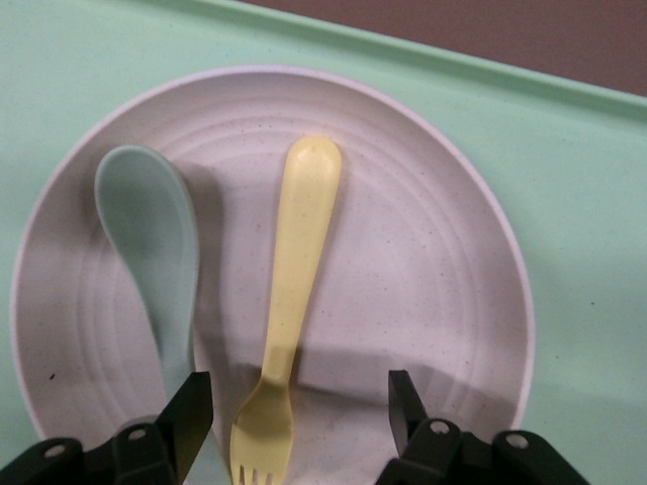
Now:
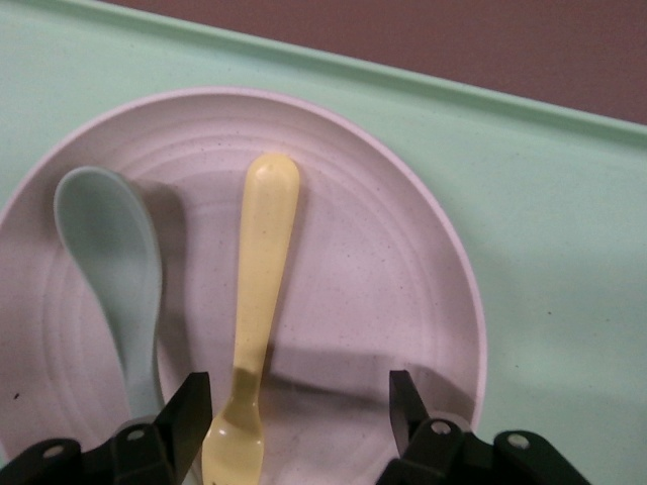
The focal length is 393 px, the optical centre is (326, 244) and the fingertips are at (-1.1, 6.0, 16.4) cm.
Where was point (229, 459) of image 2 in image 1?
[262, 447]
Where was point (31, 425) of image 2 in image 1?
[66, 406]
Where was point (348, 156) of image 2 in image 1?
[392, 138]
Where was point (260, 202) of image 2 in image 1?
[300, 185]
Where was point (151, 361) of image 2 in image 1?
[187, 344]
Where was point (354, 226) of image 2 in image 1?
[395, 211]
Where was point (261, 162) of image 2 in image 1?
[302, 144]
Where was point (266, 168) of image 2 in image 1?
[308, 150]
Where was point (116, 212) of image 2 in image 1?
[156, 193]
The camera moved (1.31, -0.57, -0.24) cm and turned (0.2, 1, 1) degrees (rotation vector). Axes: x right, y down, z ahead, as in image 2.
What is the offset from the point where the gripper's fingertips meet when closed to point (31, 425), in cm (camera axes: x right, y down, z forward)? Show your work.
Same point in image 1: (66, 406)
Lens distortion: small
With the camera's turn undone = (66, 406) rotated by (-0.2, -1, -1) degrees = (59, 414)
Disparity in x = 59 - 31 = 28 px
Pixels from centre = 59 - 326 = -267 px
Depth = (focal length * move right - pixels from centre * move ahead) / disparity = (393 * 1.31 - (-267) * (-0.24)) / 28 = (514.83 - 64.08) / 28 = 450.75 / 28 = 16.1 cm
Right of the camera: about -12.2 cm
Down from the camera: about 7.6 cm
From the fingertips = (right, down, depth) - fingertips = (-12.2, 7.6, 16.1) - (-1.1, 6.0, 16.4) = (-11.1, 1.6, -0.3) cm
Between the fingers? no
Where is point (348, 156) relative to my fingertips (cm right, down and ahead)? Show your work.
Same point in image 1: (392, 138)
Lens distortion: small
With the camera's turn undone = (392, 138) rotated by (-0.2, -1, -1) degrees = (383, 139)
Disparity in x = 383 - 348 = 35 px
Pixels from centre = 383 - 326 = 57 px
Depth = (focal length * move right - pixels from centre * move ahead) / disparity = (393 * 1.31 - 57 * (-0.24)) / 35 = (514.83 - (-13.68)) / 35 = 528.51 / 35 = 15.1 cm
Right of the camera = (x - centre x) * depth / focal length = (348 - 326) * 15.1 / 393 = 0.8 cm
Down from the camera = (y - centre y) * depth / focal length = (156 - 244) * 15.1 / 393 = -3.4 cm
From the fingertips = (right, down, depth) - fingertips = (0.8, -3.4, 15.1) - (-1.1, 6.0, 16.4) = (1.9, -9.4, -1.3) cm
Between the fingers? no
